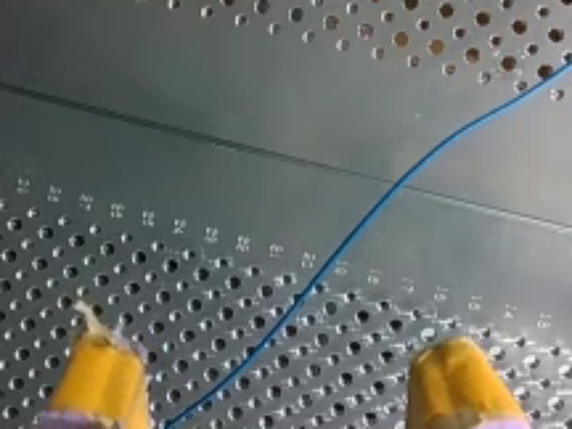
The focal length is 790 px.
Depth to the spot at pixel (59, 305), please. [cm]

Close to 49.0 centimetres.

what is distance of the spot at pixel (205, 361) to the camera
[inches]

Somewhere near 19.1 inches.

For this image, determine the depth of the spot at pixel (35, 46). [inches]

Around 18.5 inches.

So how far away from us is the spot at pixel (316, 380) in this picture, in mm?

Somewhere near 478 millimetres.

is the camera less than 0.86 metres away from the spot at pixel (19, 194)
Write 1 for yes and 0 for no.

1

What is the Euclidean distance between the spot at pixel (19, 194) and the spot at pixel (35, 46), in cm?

Approximately 8.9 centimetres.

